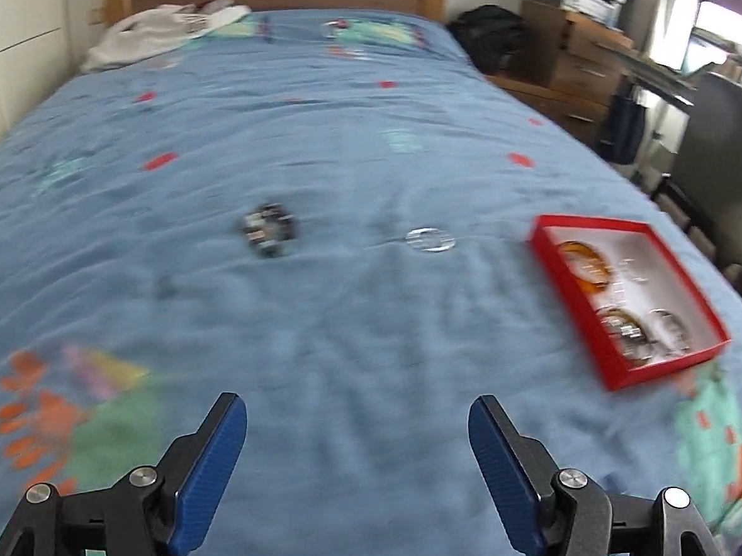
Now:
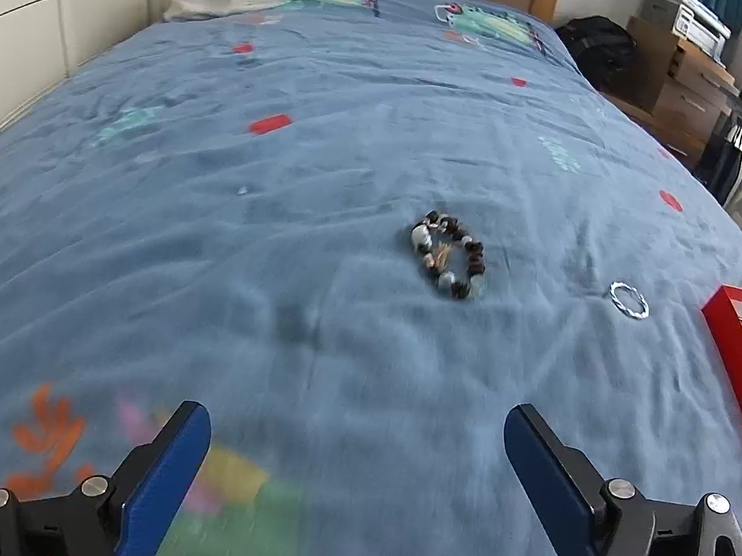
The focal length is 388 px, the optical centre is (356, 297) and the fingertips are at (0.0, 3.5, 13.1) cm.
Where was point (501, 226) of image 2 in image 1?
[319, 204]
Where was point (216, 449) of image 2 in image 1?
[119, 361]
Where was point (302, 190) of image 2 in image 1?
[177, 205]
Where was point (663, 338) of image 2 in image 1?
[462, 264]
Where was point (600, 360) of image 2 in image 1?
[388, 284]
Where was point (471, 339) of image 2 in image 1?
[278, 280]
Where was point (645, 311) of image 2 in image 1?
[446, 246]
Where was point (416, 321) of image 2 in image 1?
[241, 273]
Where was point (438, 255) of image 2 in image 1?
[265, 231]
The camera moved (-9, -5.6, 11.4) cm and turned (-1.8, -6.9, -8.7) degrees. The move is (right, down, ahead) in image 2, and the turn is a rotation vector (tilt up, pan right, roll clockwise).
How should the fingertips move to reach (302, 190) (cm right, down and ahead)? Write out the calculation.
In image 1: (177, 205)
Lens distortion: too large to triangulate
Depth ≈ 29.1 cm
Right of the camera ≈ -4.2 cm
Down from the camera ≈ -8.3 cm
Offset = (right, down, depth) - fingertips = (-4.2, -8.3, 29.1) - (0.0, 3.5, 13.1) = (-4.2, -11.8, 16.0) cm
Would the fingertips close on that exact spot? no
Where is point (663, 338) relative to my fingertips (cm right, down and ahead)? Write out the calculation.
In image 1: (462, 264)
Lens distortion: too large to triangulate
Depth ≈ 23.2 cm
Right of the camera ≈ 24.0 cm
Down from the camera ≈ 3.2 cm
Offset = (right, down, depth) - fingertips = (24.0, 3.2, 23.2) - (0.0, 3.5, 13.1) = (24.0, -0.3, 10.1) cm
Would the fingertips close on that exact spot? no
